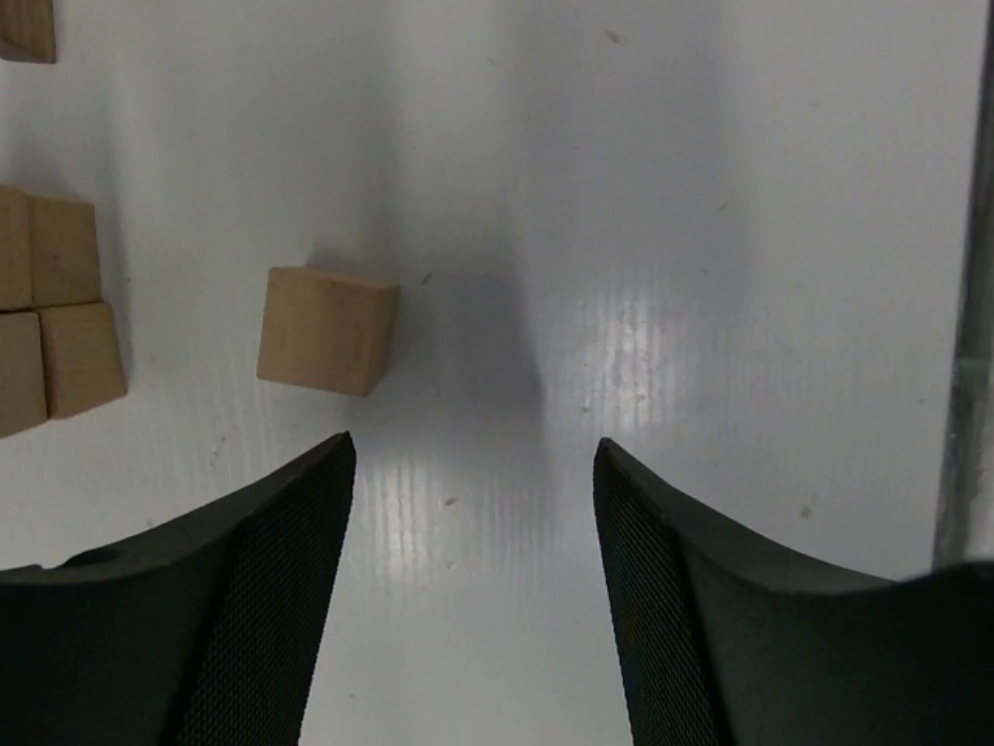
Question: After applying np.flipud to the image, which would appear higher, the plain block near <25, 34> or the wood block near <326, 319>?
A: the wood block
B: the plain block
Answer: A

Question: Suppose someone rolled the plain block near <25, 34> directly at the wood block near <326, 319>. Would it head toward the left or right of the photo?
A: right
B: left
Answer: A

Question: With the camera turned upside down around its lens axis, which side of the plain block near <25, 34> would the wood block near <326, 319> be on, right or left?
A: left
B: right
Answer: A

